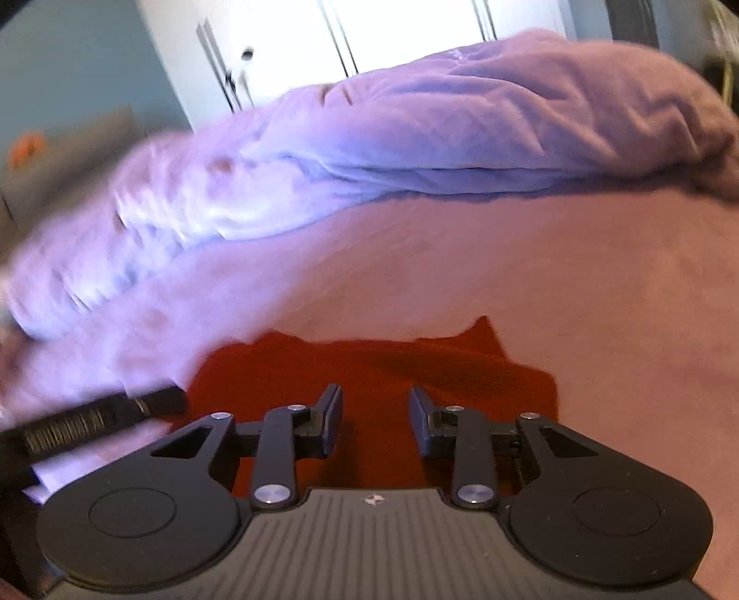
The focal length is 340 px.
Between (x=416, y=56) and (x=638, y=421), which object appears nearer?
(x=638, y=421)

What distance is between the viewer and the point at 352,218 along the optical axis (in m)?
0.427

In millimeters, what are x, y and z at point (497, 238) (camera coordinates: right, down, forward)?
(116, -67, 303)

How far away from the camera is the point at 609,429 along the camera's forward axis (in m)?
0.144

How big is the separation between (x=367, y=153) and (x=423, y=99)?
0.100m

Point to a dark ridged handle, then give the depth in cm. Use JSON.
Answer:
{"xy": [93, 420], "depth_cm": 9.1}

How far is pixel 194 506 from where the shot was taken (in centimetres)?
4.8

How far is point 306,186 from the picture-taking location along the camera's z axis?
17.99 inches

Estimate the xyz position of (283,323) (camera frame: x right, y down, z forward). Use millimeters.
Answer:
(-82, 12, 308)

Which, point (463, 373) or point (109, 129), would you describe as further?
point (109, 129)

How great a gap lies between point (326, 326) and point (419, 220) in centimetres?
16.7

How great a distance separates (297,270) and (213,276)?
0.161 m

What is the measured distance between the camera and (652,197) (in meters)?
0.260

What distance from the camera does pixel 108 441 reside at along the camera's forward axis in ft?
0.320

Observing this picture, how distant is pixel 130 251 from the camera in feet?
1.859

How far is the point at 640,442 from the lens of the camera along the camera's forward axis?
0.427ft

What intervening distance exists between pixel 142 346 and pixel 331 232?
0.286 meters

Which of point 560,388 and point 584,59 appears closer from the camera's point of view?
point 560,388
